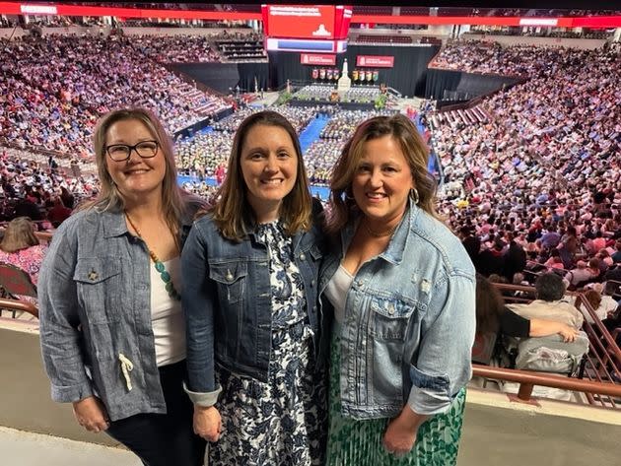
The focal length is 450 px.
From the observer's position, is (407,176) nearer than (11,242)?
Yes

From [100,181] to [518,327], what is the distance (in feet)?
5.34

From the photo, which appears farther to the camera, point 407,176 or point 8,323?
point 8,323

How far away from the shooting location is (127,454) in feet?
7.14

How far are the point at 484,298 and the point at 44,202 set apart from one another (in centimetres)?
728

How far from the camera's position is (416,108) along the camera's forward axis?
2895 centimetres

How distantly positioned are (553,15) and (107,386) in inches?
779

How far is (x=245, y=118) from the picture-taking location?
1.16 metres

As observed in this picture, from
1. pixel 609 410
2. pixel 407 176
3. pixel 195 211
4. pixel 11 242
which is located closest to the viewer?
pixel 407 176

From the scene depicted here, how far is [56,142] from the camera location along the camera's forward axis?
1559cm

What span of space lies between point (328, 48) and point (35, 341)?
17.5 metres

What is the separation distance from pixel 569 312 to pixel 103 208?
2.00 m

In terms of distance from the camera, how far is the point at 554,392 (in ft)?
6.38

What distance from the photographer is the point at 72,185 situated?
38.9 ft

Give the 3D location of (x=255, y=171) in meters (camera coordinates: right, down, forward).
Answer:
(-0.14, -0.15, 1.13)

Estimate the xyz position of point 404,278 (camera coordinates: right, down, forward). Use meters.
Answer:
(0.24, 0.11, 1.14)

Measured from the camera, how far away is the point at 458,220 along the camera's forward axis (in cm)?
802

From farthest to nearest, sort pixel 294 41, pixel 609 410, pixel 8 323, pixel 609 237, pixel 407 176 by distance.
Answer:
pixel 294 41 > pixel 609 237 > pixel 8 323 > pixel 609 410 > pixel 407 176

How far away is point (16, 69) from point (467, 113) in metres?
20.6

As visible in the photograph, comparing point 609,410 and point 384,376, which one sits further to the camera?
point 609,410

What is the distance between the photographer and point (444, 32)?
31.8 meters

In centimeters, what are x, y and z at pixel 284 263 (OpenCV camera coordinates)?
(-7, 8, 125)

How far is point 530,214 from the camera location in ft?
28.7
